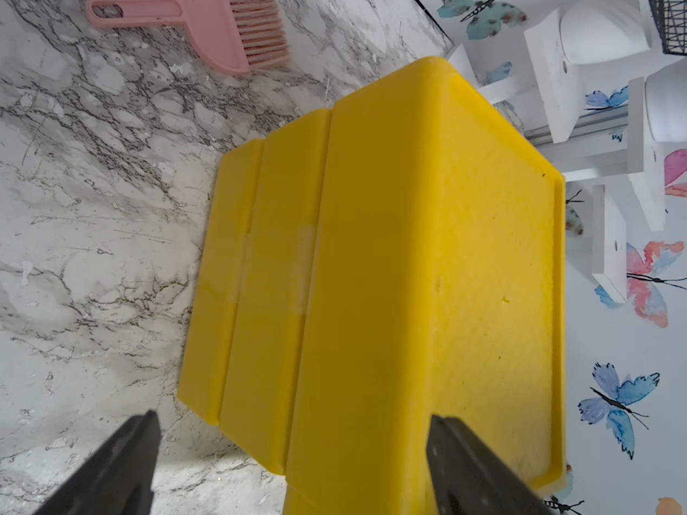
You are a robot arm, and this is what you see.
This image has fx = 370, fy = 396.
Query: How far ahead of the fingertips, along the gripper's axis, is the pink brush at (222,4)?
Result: ~33.6 cm
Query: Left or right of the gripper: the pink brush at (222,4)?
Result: left
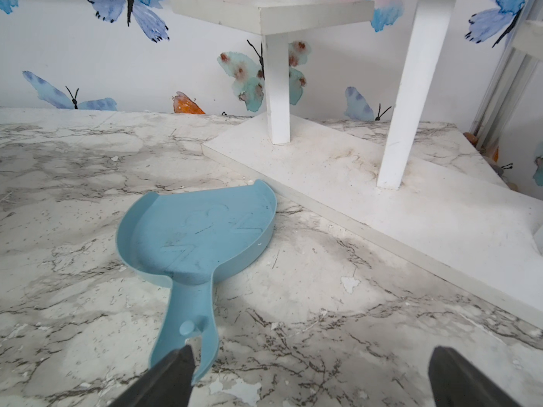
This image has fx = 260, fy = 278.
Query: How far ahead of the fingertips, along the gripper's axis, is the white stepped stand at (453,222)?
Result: ~16.8 cm
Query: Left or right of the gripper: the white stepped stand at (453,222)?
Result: right
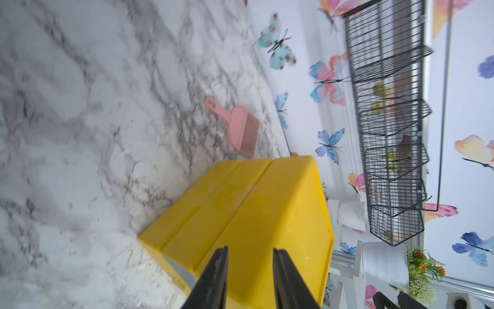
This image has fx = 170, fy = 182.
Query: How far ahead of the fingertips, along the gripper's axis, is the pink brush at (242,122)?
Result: ~39.4 cm
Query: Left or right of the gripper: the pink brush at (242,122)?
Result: left
